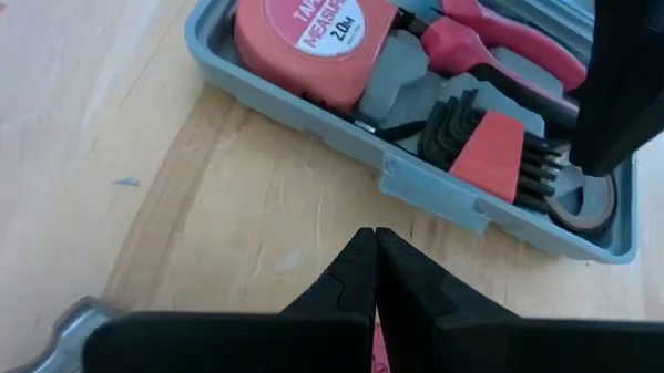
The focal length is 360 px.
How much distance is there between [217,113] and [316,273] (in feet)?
0.243

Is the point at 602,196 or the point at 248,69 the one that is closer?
the point at 248,69

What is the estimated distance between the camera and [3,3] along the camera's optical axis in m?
0.130

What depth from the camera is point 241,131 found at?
0.471 ft

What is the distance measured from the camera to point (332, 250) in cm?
14.0

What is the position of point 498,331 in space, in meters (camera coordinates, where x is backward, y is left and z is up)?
(-0.038, -0.018, -0.015)

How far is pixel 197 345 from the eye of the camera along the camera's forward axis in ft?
0.116

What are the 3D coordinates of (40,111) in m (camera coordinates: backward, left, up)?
(-0.123, 0.101, 0.026)

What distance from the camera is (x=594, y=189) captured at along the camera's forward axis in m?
0.171

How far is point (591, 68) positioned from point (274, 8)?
0.122 m

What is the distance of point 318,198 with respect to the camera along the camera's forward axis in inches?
5.71

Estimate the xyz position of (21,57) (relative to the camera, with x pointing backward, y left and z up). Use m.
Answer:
(-0.126, 0.111, 0.046)

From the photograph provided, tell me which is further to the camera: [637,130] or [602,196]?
[602,196]

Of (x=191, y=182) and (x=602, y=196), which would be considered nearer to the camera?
(x=191, y=182)

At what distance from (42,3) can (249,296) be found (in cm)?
13.5

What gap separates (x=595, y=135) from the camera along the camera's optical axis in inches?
5.32

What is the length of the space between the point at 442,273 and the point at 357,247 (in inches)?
0.88

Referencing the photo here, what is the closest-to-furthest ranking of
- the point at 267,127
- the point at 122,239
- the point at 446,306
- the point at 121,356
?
the point at 121,356, the point at 446,306, the point at 122,239, the point at 267,127

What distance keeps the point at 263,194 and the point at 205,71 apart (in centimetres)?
5.0

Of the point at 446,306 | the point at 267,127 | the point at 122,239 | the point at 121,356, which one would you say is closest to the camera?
the point at 121,356

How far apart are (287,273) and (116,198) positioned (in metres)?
0.065

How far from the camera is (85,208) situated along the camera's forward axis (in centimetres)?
11.8

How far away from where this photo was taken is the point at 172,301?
0.117m
